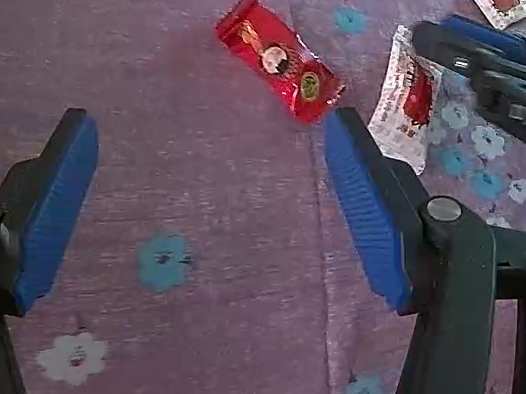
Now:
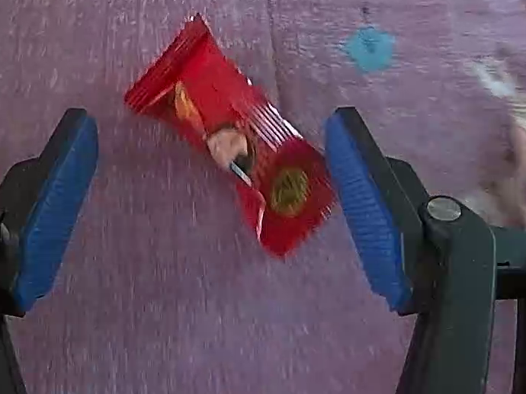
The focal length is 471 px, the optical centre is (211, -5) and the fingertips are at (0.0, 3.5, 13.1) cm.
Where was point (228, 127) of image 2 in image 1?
[275, 46]
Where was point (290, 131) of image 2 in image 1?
[310, 55]
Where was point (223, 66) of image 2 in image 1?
[270, 16]
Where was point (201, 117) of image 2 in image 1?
[260, 40]
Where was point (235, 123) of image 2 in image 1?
[279, 44]
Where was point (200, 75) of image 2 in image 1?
[257, 19]
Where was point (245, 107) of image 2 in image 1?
[283, 38]
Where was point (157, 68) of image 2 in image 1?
[227, 18]
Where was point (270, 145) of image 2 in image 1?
[298, 59]
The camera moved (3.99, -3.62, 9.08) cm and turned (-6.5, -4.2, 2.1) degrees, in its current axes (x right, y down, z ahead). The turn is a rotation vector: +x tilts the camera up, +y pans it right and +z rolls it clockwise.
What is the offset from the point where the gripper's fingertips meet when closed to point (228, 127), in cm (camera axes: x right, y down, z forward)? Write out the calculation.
In image 1: (275, 46)
Lens distortion: small
With the camera's turn undone = (275, 46) rotated by (6.5, 4.2, -2.1) degrees = (311, -10)
Disparity in y = -10 - 127 = -137 px
Pixels from centre = -10 - (-5) = -5 px
Depth = (focal length · move down - pixels from centre · move ahead) / disparity = (471 · (-3.62) - (-5) · 9.08) / (-137) = (-1705.02 - (-45.4)) / (-137) = -1659.62 / (-137) = 12.1 cm
Right of the camera = (x - centre x) · depth / focal length = (228 - 211) · 12.1 / 471 = 0.4 cm
Down from the camera = (y - centre y) · depth / focal length = (127 - (-5)) · 12.1 / 471 = 3.4 cm
Offset = (right, down, depth) - fingertips = (0.4, 3.4, 12.1) - (0.0, 3.5, 13.1) = (0.4, -0.1, -1.0) cm
Is that point where the fingertips would close? yes
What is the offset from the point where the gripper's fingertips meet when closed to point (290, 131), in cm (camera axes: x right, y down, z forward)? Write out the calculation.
In image 1: (310, 55)
Lens distortion: small
With the camera's turn undone = (310, 55) rotated by (6.5, 4.2, -2.1) degrees = (347, -2)
Disparity in y = -2 - 131 = -133 px
Pixels from centre = -2 - (-5) = 3 px
Depth = (focal length · move down - pixels from centre · move ahead) / disparity = (471 · (-3.62) - 3 · 9.08) / (-133) = (-1705.02 - 27.24) / (-133) = -1732.26 / (-133) = 13.0 cm
Right of the camera ≈ 2.3 cm
Down from the camera ≈ 3.9 cm
Offset = (right, down, depth) - fingertips = (2.3, 3.9, 13.0) - (0.0, 3.5, 13.1) = (2.3, 0.4, -0.1) cm
Is that point where the fingertips would close? maybe
